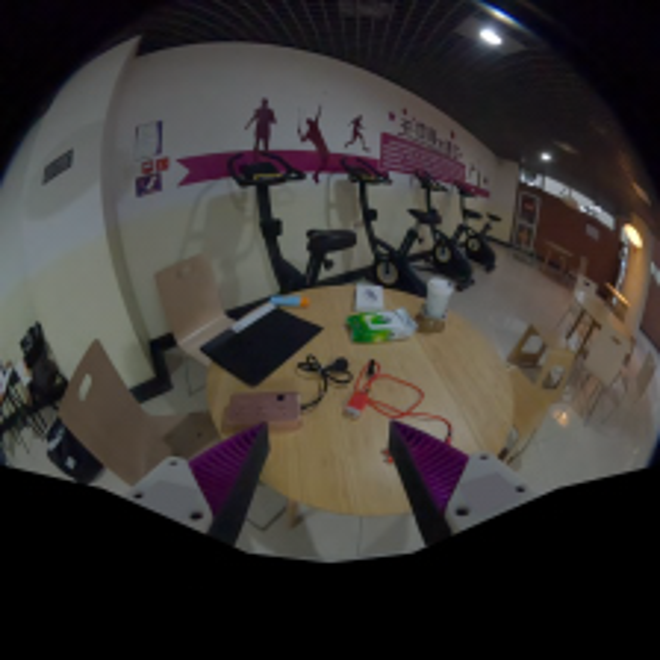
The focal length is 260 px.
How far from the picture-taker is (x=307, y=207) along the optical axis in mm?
2266

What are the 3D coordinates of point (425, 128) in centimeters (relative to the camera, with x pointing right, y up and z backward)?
(139.3, 293.3, -267.9)

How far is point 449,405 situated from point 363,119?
2.890 meters

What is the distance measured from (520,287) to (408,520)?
4.168 metres

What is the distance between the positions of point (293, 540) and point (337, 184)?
286.1cm

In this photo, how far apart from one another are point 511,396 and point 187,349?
59.06 inches

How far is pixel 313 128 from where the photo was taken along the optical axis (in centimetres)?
183.4

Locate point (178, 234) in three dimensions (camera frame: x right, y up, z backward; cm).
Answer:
(-115.4, 72.0, -161.1)

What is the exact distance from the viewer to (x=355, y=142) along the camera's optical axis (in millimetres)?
2184

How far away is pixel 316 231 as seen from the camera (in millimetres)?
1359

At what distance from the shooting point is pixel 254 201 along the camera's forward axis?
1905 mm

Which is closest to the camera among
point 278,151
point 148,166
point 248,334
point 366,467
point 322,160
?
point 366,467

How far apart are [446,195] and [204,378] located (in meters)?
4.493

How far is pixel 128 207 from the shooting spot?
1213 millimetres

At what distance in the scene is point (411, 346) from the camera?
0.771 m

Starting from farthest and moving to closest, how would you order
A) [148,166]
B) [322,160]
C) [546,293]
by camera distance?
[546,293], [322,160], [148,166]

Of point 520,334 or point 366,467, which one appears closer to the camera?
point 366,467

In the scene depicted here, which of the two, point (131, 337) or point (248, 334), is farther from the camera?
point (131, 337)

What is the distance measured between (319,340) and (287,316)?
0.532 feet

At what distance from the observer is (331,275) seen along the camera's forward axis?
9.360 feet

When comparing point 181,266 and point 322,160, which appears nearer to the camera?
point 181,266

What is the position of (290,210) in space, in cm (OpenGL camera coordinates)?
(-36.6, 108.2, -216.6)

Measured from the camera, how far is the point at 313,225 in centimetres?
241.0
